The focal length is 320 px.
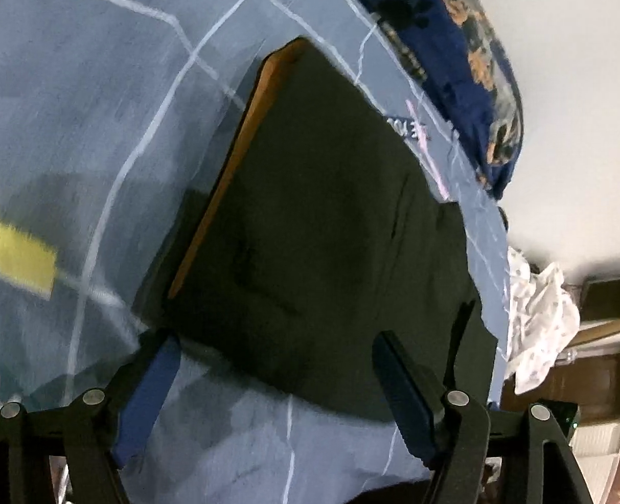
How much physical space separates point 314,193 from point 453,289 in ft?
0.823

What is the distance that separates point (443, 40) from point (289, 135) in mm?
371

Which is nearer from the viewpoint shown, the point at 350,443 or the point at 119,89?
the point at 119,89

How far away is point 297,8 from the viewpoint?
0.689 ft

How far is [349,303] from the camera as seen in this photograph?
155 millimetres

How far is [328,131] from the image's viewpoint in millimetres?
146

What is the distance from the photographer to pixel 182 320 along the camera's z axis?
10.4 centimetres

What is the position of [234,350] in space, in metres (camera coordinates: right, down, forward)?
(-0.029, 0.039, 0.116)

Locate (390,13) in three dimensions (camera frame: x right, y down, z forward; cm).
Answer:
(11.3, -30.4, 30.9)

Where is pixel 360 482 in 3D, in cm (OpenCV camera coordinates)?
(4.3, 17.3, 18.9)

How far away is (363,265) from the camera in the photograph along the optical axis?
0.529 ft

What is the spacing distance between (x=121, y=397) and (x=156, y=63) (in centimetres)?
13.2

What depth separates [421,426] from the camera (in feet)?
0.231

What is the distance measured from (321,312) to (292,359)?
0.025 metres

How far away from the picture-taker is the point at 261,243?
0.395 feet

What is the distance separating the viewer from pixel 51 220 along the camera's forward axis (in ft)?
0.254

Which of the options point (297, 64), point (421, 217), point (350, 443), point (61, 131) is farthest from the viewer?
point (421, 217)

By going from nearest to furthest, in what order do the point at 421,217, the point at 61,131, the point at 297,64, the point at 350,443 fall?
the point at 61,131, the point at 297,64, the point at 350,443, the point at 421,217

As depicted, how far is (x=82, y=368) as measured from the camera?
80mm

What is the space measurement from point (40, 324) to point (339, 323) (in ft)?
0.420

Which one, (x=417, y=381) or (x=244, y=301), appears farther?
(x=244, y=301)

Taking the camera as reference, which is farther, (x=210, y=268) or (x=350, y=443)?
(x=350, y=443)

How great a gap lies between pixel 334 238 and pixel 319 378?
0.221 ft
